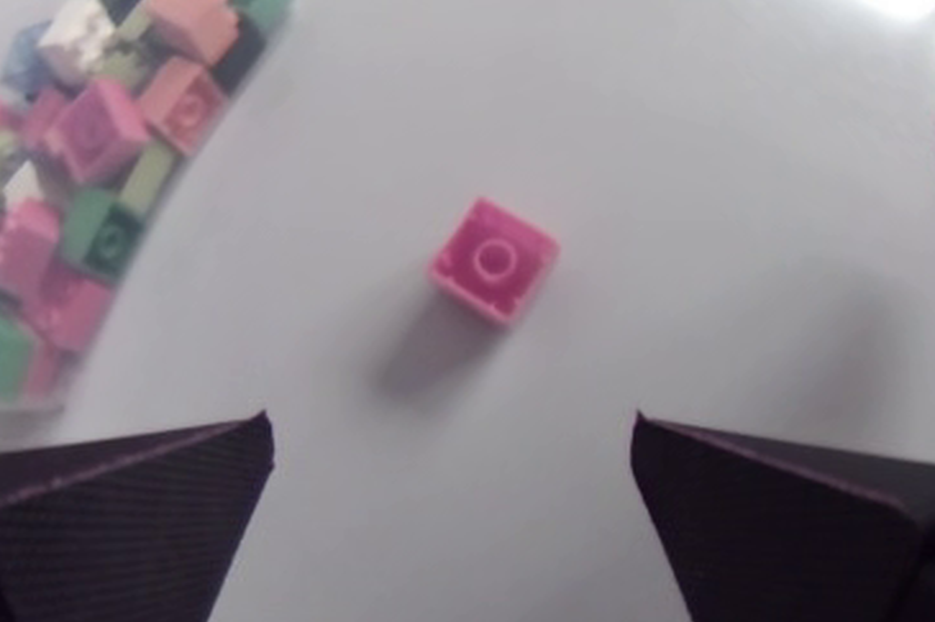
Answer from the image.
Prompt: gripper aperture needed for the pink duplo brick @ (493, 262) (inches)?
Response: 1.3 inches

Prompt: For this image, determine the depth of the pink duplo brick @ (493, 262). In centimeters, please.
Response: 18.4 centimeters

